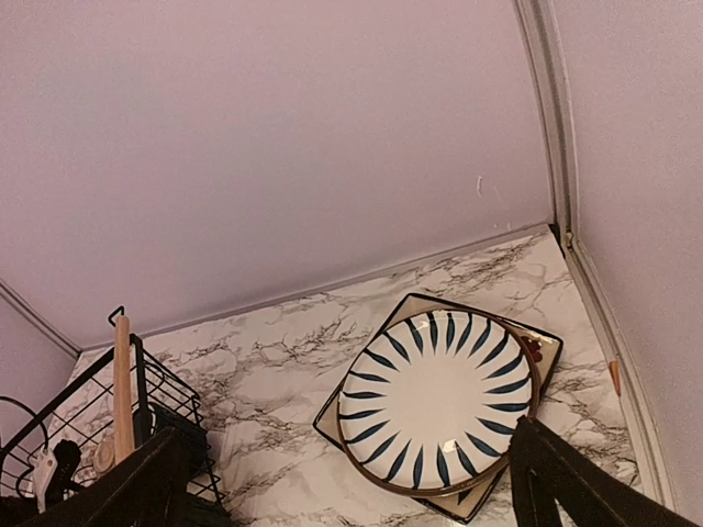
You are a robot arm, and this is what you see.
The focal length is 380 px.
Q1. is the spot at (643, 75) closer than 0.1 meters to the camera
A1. No

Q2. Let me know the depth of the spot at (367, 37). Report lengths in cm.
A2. ~35.1 centimeters

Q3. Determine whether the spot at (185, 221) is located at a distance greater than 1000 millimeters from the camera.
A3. No

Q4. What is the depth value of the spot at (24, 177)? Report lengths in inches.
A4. ~19.1 inches

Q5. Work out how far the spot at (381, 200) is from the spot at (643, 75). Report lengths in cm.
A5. ~35.7 centimeters

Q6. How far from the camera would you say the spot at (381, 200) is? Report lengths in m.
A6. ~0.498 meters

